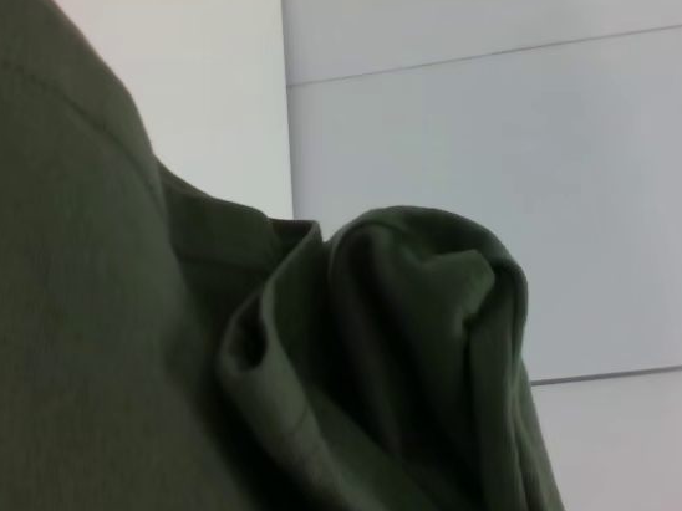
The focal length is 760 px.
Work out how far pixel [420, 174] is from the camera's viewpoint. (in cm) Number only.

78.4

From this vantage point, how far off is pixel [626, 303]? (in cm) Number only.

71.3

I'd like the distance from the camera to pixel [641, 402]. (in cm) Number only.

68.4

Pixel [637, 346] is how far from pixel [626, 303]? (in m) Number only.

0.040

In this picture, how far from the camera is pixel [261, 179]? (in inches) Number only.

25.1

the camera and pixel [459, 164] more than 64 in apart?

no

